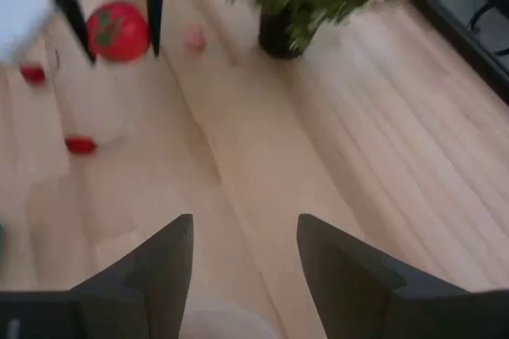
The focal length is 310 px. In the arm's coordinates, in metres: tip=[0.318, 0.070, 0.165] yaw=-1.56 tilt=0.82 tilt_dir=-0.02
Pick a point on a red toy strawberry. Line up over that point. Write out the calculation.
Red toy strawberry: at (117, 26)
Going straight down, the gripper lands at: (225, 283)
Error right in the picture ~ -0.085 m
Error up in the picture ~ 0.162 m
Picture right, in the arm's axes = (cos(yaw), sin(yaw)) = (cos(-1.56), sin(-1.56)) = (0.011, -1.000)
Picture up, in the arm's axes = (-sin(yaw), cos(yaw)) = (1.000, 0.011)
Move = error right * picture right + error up * picture up = -0.085 * (0.011, -1.000) + 0.162 * (1.000, 0.011) = (0.161, 0.087) m
Target = tip + move = (0.318, 0.070) + (0.161, 0.087) = (0.479, 0.157) m
Length of the move = sqrt(0.161**2 + 0.087**2) = 0.183 m
Lined up already (within 0.02 m)? 0.183 >= 0.02, so no
